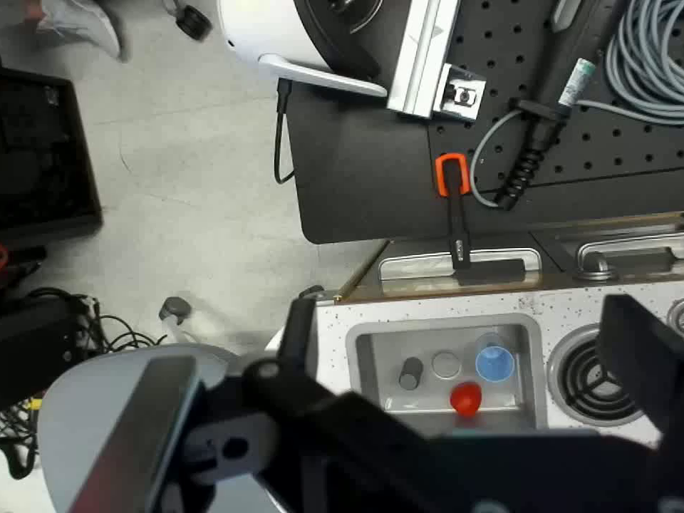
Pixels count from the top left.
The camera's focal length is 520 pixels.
Let me know whether the small bright red ball @ (465, 400) is farther from the camera than 400 millimeters. Yes.
How long would a straight line from the rectangular grey sink @ (439, 326) to the surface at (479, 23) be? Roughly is fine. About 372 millimeters.
Of the surface at (115, 406) and the rectangular grey sink @ (439, 326), which lies nearer to the camera? The rectangular grey sink @ (439, 326).
What's the straight distance from the surface at (216, 184) over to the small bright red ball @ (465, 400)? Roughly is fine. About 871 millimeters.
Find the real distance, not the image one, between the surface at (115, 406) and the surface at (592, 173). Roughly is fine. About 882 millimeters.
